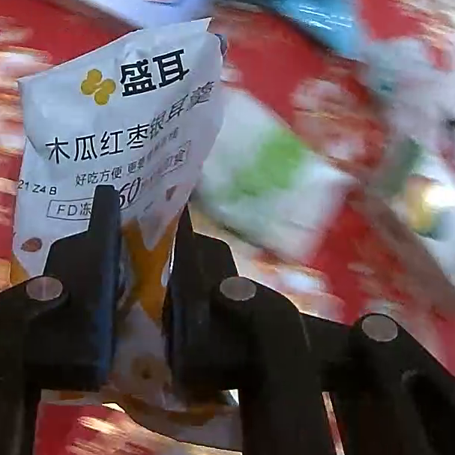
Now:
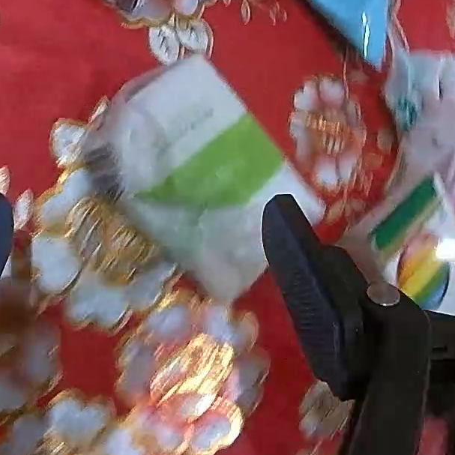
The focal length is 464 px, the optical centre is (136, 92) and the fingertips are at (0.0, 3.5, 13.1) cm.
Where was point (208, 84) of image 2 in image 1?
[248, 108]
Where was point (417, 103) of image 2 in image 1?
[392, 80]
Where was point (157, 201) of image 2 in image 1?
[231, 200]
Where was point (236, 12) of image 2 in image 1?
[243, 43]
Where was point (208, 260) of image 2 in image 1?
[277, 233]
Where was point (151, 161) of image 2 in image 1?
[224, 174]
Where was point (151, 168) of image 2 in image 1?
[225, 178]
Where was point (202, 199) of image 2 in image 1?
[264, 191]
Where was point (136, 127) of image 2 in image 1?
[208, 152]
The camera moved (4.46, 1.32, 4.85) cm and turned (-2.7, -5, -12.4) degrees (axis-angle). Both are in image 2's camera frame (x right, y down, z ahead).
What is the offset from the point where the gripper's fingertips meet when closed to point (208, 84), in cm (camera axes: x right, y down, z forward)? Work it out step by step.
Match in image 1: (248, 108)
Lens distortion: small
Without the rotation = (248, 108) rotated by (2.7, 5, 12.4) degrees = (287, 115)
Disparity in x = 287 - 208 = 79 px
Pixels from centre = 287 - 136 = 151 px
Depth = (focal length * move right - pixels from centre * move ahead) / disparity = (464 * 4.46 - 151 * 4.85) / 79 = (2069.44 - 732.35) / 79 = 1337.09 / 79 = 16.9 cm
Right of the camera = (x - centre x) * depth / focal length = (208 - 136) * 16.9 / 464 = 2.6 cm
Down from the camera = (y - centre y) * depth / focal length = (84 - 92) * 16.9 / 464 = -0.3 cm
Offset = (right, down, depth) - fingertips = (2.6, -0.3, 16.9) - (0.0, 3.5, 13.1) = (2.6, -3.8, 3.8) cm
Between the fingers? no
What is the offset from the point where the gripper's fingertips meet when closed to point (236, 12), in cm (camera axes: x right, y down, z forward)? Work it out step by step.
Match in image 1: (243, 43)
Lens distortion: small
Without the rotation = (243, 43) rotated by (2.7, 5, 12.4) degrees = (298, 49)
Disparity in x = 298 - 236 = 62 px
Pixels from centre = 298 - 136 = 162 px
Depth = (focal length * move right - pixels from centre * move ahead) / disparity = (464 * 4.46 - 162 * 4.85) / 62 = (2069.44 - 785.7) / 62 = 1283.74 / 62 = 20.7 cm
Right of the camera: about 4.6 cm
Down from the camera: about -3.7 cm
Offset = (right, down, depth) - fingertips = (4.6, -3.7, 20.7) - (0.0, 3.5, 13.1) = (4.6, -7.2, 7.6) cm
Between the fingers? no
